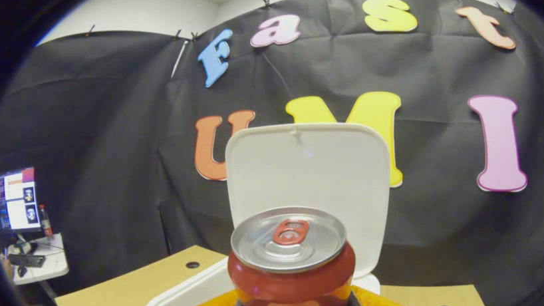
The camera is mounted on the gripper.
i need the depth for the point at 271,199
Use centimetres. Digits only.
24.8
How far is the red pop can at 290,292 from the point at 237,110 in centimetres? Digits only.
78.4
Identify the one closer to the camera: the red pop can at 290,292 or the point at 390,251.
red pop can at 290,292
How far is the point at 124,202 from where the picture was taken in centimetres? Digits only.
84.2
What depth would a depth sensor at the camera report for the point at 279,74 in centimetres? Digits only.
71.7
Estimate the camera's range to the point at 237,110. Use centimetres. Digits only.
79.5
